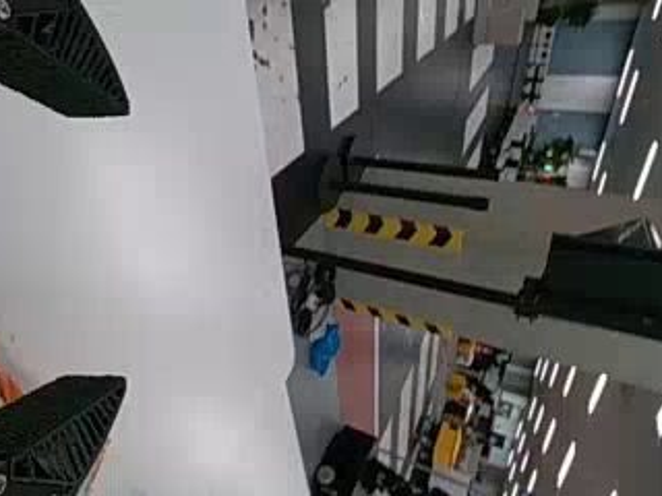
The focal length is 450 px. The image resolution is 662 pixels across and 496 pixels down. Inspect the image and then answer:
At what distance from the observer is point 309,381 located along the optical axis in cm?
299.6

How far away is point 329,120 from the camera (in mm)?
2524

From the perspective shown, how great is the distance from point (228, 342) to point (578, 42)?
15.397 m

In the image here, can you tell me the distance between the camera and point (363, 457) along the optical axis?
3.514m

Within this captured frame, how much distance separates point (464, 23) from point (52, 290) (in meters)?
5.729

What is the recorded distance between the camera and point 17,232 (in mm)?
326

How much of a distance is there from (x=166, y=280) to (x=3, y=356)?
7.03 inches

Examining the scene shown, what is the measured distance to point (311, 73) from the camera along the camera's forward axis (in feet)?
7.278

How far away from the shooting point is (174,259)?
49.3cm

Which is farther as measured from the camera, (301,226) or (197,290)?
(301,226)

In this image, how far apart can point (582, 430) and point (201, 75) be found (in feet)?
27.883

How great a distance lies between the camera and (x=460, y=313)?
266.6cm

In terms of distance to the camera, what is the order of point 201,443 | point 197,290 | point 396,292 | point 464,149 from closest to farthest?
point 197,290 → point 201,443 → point 396,292 → point 464,149

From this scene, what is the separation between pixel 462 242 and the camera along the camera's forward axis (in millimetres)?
2419

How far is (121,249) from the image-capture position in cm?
41.9

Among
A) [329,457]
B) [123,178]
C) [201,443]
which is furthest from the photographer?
[329,457]

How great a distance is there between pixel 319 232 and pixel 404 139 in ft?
5.399

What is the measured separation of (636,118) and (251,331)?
1119.5cm

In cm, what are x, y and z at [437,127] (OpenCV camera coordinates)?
(114.7, -131.9, 497.0)

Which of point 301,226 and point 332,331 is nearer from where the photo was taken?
point 301,226

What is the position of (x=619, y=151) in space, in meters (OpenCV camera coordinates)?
(6.164, -2.070, 10.051)

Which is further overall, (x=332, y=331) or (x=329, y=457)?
(x=329, y=457)

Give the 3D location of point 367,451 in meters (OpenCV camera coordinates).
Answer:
(0.279, 1.607, 3.560)
